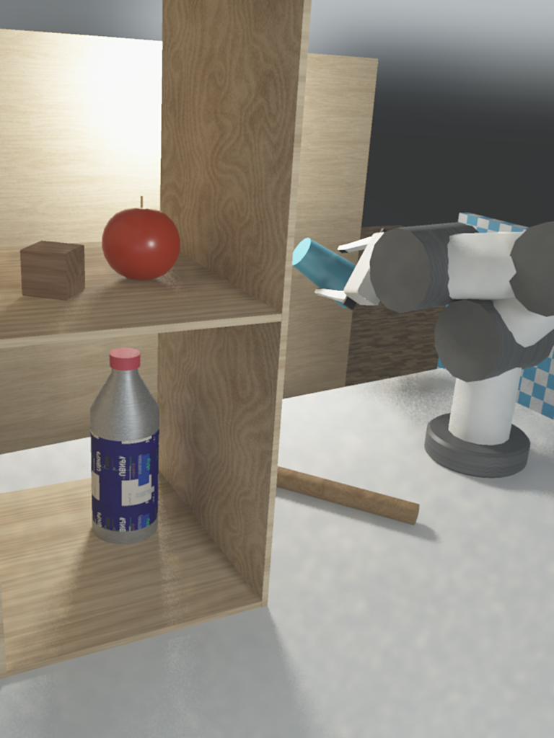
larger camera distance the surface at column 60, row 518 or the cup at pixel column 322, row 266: cup at pixel column 322, row 266
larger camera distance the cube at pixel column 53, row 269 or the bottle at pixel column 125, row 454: bottle
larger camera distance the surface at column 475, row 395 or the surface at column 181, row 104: surface at column 475, row 395
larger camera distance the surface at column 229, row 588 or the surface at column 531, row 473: surface at column 531, row 473
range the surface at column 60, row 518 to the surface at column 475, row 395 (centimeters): 52.6
